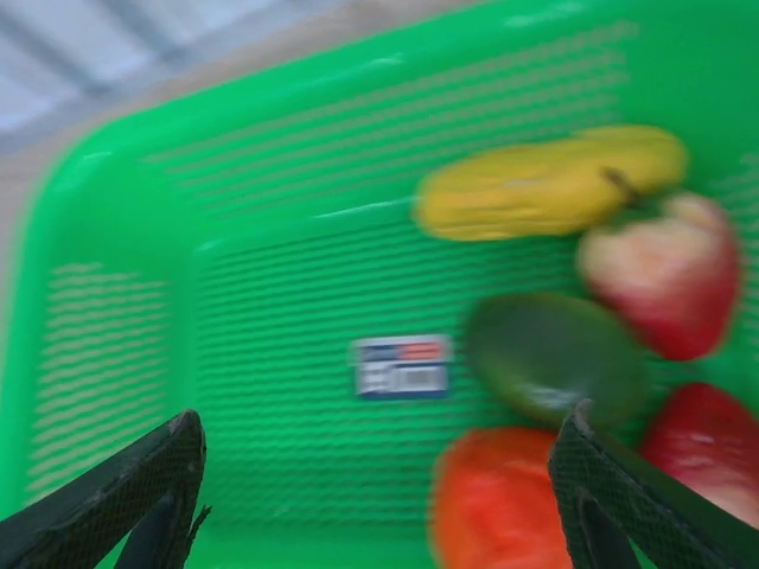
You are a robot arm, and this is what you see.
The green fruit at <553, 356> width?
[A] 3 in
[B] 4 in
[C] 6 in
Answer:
[A] 3 in
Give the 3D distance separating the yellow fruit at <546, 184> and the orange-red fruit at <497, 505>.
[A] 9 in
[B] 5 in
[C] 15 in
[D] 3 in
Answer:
[B] 5 in
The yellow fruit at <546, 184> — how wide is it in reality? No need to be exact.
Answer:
2 in.
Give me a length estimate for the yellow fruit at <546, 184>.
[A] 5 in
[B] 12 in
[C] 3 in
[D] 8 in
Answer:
[A] 5 in
